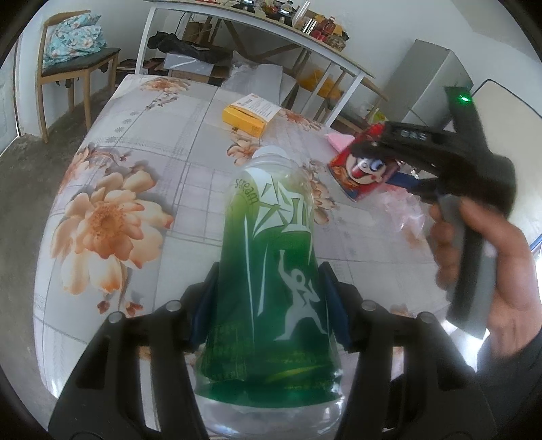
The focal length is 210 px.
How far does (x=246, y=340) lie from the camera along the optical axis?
72 millimetres

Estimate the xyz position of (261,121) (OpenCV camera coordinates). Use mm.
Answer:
(-18, -147, 301)

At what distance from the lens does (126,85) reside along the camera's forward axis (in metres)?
0.318

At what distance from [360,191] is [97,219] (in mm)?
263

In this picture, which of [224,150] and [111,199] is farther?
[224,150]

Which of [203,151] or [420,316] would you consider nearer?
[420,316]

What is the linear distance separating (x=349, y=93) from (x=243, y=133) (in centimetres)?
87.4

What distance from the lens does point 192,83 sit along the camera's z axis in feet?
1.229

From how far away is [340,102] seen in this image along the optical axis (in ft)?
3.052

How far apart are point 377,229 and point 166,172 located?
31.2 cm

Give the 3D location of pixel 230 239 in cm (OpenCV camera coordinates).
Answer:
(-2.3, 1.3, 11.2)

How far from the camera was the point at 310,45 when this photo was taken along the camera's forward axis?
703mm

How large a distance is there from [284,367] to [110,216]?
0.170m

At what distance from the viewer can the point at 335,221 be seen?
27.1 cm

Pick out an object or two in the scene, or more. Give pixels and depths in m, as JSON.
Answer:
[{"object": "bottle", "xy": [274, 257], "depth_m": 0.097}]

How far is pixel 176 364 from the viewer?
0.047 meters

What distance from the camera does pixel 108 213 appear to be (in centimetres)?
13.8

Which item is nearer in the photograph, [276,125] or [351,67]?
[276,125]
